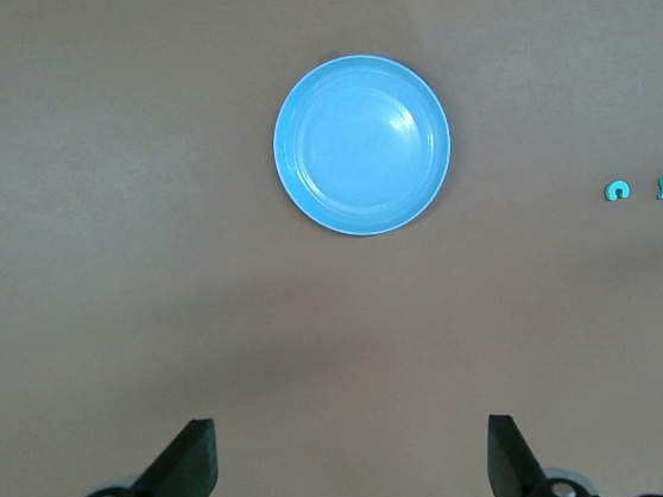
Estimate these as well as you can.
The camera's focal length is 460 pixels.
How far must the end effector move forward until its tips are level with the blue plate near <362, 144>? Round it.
39 cm.
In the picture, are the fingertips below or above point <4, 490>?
Above.
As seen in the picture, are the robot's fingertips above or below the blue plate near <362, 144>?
Below.
